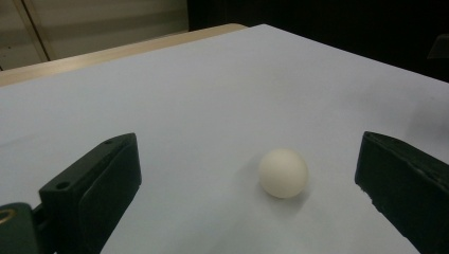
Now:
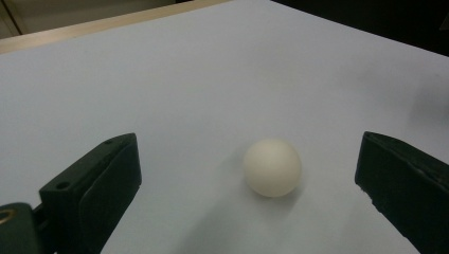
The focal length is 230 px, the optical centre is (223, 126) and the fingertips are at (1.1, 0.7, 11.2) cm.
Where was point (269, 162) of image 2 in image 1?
[280, 167]
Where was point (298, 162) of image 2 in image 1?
[305, 168]
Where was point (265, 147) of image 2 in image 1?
[275, 155]
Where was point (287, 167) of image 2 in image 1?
[296, 172]
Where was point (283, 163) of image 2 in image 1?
[292, 168]
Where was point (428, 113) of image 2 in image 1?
[425, 130]
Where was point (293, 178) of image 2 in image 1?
[302, 181]
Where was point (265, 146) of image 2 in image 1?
[275, 154]
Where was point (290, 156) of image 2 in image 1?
[298, 162]
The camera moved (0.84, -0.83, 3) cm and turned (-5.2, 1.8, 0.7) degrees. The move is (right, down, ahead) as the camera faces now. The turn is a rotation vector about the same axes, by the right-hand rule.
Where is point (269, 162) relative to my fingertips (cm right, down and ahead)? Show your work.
In image 1: (280, 167)
Lens distortion: small
Corrected for the turn = (280, 167) rotated by (5.2, -1.8, -0.7) degrees = (272, 145)
Disparity in y = 145 − 162 = -17 px
Pixels from centre = 145 − 126 = 19 px
Depth = (focal length × move down − pixels from centre × move ahead) / disparity = (230 × (-0.83) − 19 × 3) / (-17) = (-190.9 − 57) / (-17) = -247.9 / (-17) = 14.6 cm
Right of the camera = (x − centre x) × depth / focal length = (269 − 223) × 14.6 / 230 = 2.9 cm
Down from the camera = (y − centre y) × depth / focal length = (162 − 126) × 14.6 / 230 = 2.3 cm
From the fingertips = (right, down, depth) − fingertips = (2.9, 2.3, 14.6) − (1.1, 0.7, 11.2) = (1.8, 1.6, 3.4) cm
Would the fingertips close on that exact spot? no
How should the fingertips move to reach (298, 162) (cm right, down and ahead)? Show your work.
In image 1: (305, 168)
Lens distortion: small
Corrected for the turn = (305, 168) rotated by (5.2, -1.8, -0.7) degrees = (296, 145)
Disparity in y = 145 − 162 = -17 px
Pixels from centre = 145 − 126 = 19 px
Depth = (focal length × move down − pixels from centre × move ahead) / disparity = (230 × (-0.83) − 19 × 3) / (-17) = (-190.9 − 57) / (-17) = -247.9 / (-17) = 14.6 cm
Right of the camera = (x − centre x) × depth / focal length = (298 − 223) × 14.6 / 230 = 4.8 cm
Down from the camera = (y − centre y) × depth / focal length = (162 − 126) × 14.6 / 230 = 2.3 cm
From the fingertips = (right, down, depth) − fingertips = (4.8, 2.3, 14.6) − (1.1, 0.7, 11.2) = (3.7, 1.6, 3.4) cm
Would the fingertips close on that exact spot? no
